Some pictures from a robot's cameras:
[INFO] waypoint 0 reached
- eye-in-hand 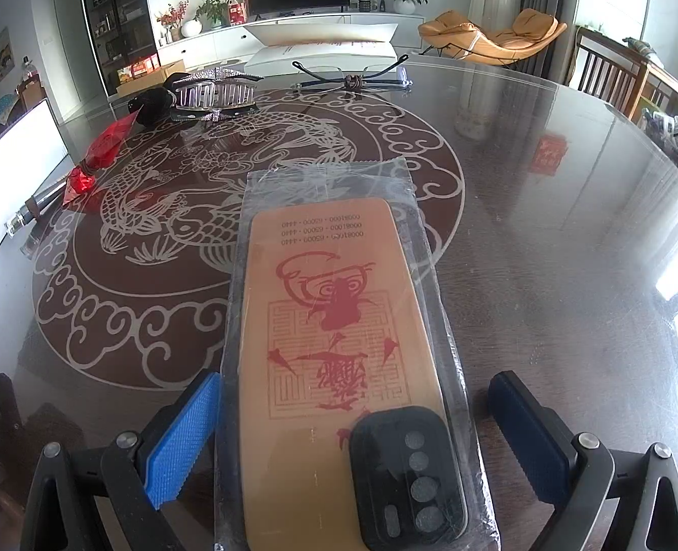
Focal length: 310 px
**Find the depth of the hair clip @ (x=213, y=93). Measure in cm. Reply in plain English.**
23.5 cm.

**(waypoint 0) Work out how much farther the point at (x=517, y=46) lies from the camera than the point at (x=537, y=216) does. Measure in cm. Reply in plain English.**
I'd say 111.8 cm.

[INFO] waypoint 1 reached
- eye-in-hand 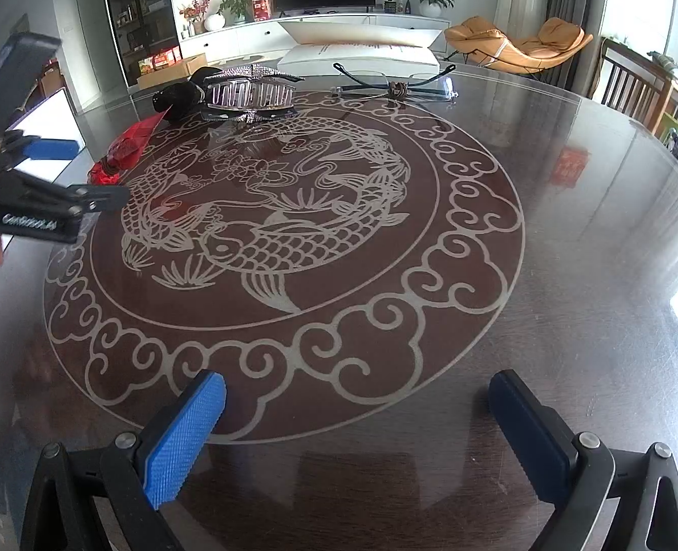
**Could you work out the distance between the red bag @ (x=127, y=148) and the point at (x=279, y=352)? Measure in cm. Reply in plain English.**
18.3 cm or so.

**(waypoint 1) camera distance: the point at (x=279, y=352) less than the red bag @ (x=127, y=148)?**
Yes.

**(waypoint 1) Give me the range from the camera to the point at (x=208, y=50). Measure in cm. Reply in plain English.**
Close to 212.4 cm.

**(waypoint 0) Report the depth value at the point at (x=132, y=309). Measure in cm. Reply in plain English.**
13.6 cm from the camera.

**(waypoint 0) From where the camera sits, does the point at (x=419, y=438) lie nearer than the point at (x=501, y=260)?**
Yes.

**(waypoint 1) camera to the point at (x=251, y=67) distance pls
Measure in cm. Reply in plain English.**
Roughly 21.2 cm from the viewpoint.

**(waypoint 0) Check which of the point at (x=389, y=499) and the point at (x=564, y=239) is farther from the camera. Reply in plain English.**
It's the point at (x=564, y=239).

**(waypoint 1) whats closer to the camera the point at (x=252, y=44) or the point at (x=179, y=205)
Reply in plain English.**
The point at (x=179, y=205) sits closer.

